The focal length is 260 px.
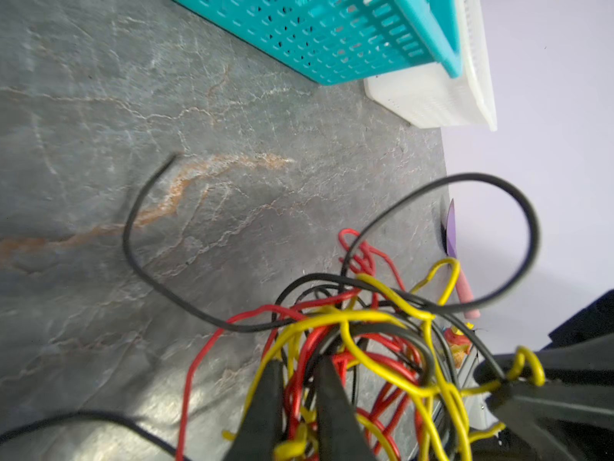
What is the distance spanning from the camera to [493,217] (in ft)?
1.915

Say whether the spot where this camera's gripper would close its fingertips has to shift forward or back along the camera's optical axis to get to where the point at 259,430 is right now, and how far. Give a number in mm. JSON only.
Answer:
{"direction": "back", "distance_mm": 32}

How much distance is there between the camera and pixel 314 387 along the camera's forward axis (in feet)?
0.286

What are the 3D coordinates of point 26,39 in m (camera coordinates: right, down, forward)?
(-0.109, -0.069, 0.094)

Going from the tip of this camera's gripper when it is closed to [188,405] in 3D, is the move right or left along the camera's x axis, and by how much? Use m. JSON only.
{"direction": "left", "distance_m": 0.052}

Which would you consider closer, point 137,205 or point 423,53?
point 137,205

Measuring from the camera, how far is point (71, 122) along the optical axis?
0.102m

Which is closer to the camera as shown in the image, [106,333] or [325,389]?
[325,389]

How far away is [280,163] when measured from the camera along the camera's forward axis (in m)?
0.193

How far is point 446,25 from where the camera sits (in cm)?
20.0

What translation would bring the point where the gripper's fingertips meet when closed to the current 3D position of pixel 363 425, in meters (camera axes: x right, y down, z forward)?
(0.028, 0.023, 0.012)

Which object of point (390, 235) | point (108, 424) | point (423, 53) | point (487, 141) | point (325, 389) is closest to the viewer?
point (325, 389)

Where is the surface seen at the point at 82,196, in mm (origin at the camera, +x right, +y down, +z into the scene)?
(-93, -13, 102)

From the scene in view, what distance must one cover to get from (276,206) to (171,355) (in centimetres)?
10.5

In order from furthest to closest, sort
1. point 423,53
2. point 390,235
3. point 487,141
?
point 487,141
point 390,235
point 423,53

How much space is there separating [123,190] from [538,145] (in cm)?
71.1

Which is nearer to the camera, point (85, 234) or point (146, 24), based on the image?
point (85, 234)

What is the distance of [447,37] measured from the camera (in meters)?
0.200

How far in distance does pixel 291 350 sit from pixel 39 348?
0.091m

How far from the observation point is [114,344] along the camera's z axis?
10.6 cm

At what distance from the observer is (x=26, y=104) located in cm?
9.2

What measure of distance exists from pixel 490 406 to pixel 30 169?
0.650 feet

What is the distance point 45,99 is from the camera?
0.315 ft

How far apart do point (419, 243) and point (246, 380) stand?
328mm

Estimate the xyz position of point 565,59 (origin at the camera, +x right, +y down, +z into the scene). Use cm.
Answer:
(49.0, -30.5, 51.5)

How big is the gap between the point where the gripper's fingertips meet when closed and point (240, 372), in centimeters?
7.0

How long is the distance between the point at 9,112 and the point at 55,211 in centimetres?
3.6
